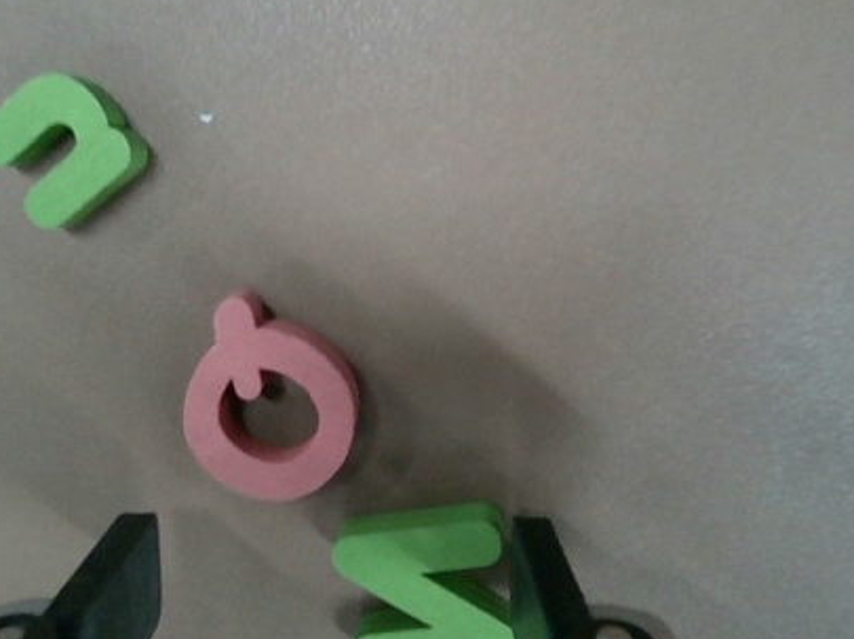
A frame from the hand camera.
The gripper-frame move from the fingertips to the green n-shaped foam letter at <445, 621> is 0.022 m to the right, 0.002 m down and 0.012 m back.
